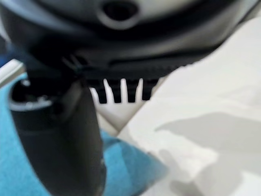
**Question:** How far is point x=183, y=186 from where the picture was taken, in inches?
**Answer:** 7.6 inches

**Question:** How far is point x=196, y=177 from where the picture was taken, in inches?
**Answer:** 7.5 inches

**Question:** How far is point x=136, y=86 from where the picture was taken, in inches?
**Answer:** 4.2 inches

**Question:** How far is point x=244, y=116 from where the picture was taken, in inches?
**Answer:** 7.9 inches

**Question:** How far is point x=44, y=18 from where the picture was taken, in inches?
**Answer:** 1.6 inches

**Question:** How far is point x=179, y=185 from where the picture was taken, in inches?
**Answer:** 7.8 inches

